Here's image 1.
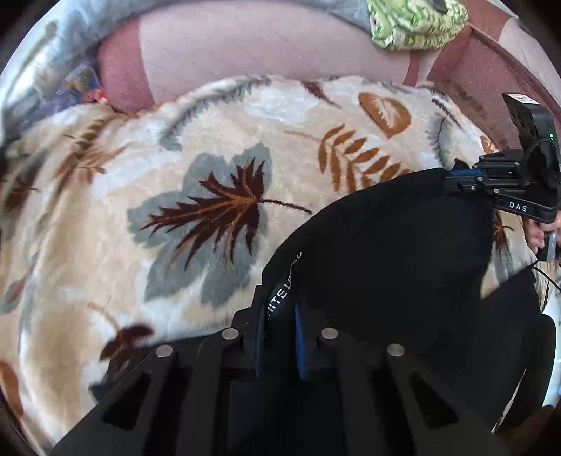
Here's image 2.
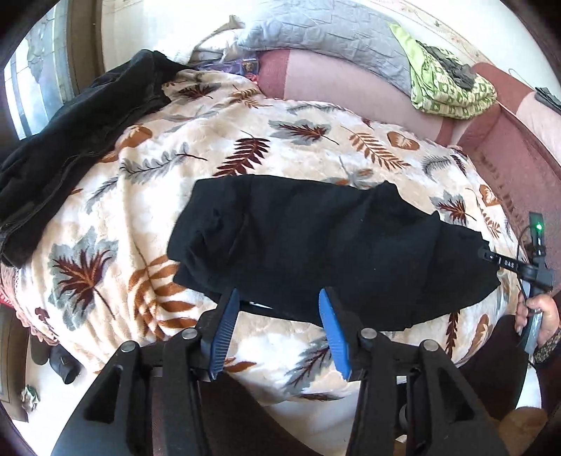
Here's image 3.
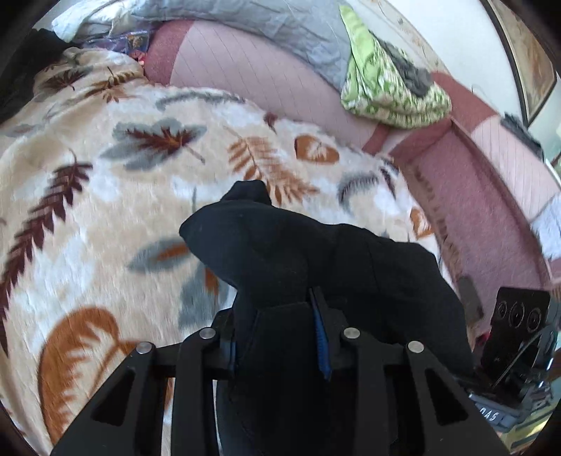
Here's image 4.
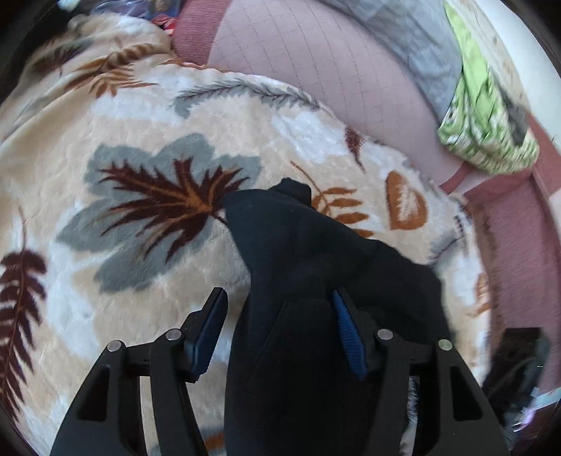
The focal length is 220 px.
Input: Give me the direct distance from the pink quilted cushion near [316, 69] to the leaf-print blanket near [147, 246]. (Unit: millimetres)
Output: 349 millimeters
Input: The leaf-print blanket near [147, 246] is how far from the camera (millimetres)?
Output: 120 millimeters
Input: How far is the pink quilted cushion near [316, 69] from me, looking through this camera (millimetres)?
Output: 274 millimeters
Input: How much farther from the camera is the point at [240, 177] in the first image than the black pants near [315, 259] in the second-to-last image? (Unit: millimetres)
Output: 75 millimeters
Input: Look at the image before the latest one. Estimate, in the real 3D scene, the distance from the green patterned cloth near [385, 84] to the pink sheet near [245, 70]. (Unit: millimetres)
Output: 353 millimeters
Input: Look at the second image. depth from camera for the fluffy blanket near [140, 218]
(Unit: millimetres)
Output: 229 millimeters
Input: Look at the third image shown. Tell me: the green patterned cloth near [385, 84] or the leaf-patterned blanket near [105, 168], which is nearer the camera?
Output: the leaf-patterned blanket
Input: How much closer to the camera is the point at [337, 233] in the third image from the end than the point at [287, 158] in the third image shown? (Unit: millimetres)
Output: 135 millimeters
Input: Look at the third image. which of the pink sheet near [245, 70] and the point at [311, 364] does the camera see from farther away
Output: the pink sheet near [245, 70]
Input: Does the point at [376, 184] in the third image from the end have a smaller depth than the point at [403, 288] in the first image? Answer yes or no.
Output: no
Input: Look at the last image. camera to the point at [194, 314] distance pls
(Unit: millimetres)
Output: 87 millimeters
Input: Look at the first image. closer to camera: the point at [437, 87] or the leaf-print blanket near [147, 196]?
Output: the leaf-print blanket near [147, 196]
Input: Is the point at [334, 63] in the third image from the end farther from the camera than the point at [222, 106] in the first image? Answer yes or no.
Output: yes
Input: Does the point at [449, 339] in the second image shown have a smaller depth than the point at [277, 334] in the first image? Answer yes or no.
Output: no
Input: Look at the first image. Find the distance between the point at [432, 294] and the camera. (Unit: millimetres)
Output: 141 millimeters
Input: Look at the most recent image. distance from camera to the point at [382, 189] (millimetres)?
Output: 275 millimeters
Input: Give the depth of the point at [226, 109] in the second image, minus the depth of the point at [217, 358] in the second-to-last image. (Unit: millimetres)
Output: 340 millimeters
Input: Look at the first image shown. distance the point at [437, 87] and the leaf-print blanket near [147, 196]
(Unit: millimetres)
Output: 816 millimeters
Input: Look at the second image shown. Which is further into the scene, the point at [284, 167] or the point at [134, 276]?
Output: the point at [284, 167]
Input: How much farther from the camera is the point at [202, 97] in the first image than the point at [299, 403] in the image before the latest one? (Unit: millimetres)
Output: 185 millimeters
